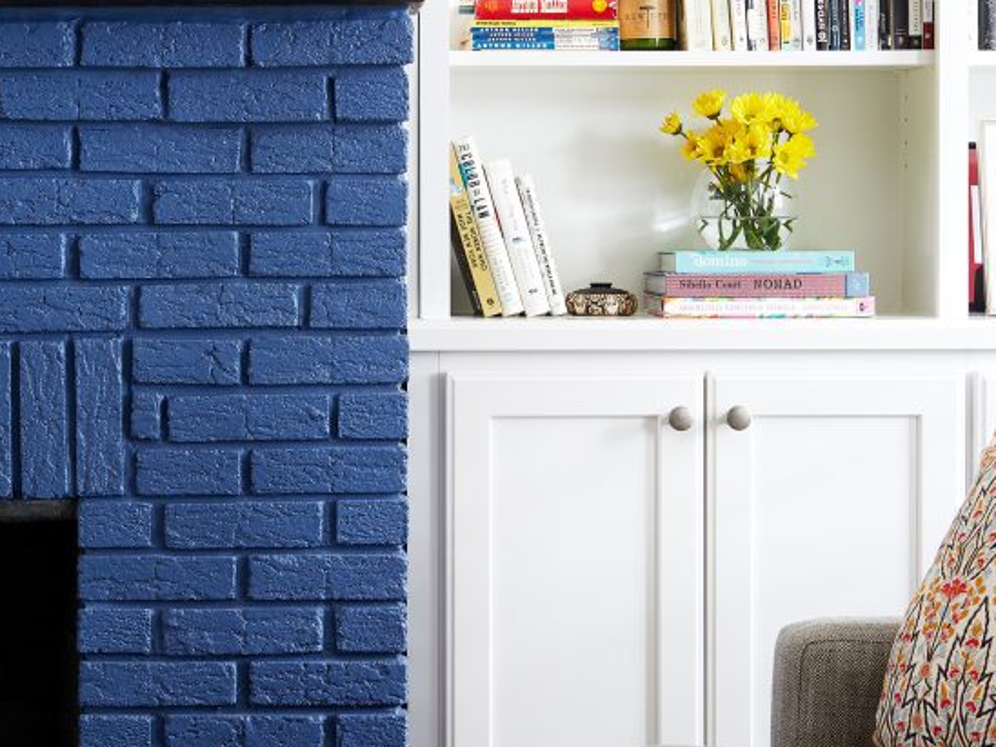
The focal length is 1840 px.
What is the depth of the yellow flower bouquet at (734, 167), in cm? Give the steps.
Edges: (752, 91), (751, 251)
Real span ≈ 24.5 cm
Span in the image = sqrt((752 - 751)^2 + (251 - 91)^2) = 160 px
Distance from the camera = focal length * real span / span in the image = 1840 * 24.5 / 160 = 281.8 cm
